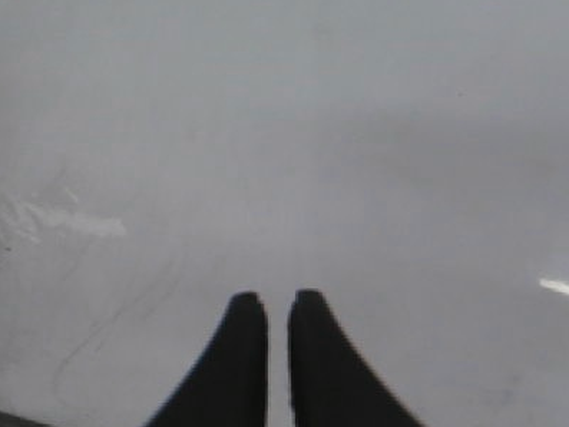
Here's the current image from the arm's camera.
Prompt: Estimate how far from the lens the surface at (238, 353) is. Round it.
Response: Roughly 4in

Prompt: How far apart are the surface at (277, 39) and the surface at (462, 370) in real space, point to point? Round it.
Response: Roughly 6in

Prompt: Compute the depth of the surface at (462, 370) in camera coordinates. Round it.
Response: Roughly 10in

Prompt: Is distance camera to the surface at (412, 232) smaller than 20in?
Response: Yep

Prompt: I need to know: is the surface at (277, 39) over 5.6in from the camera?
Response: Yep

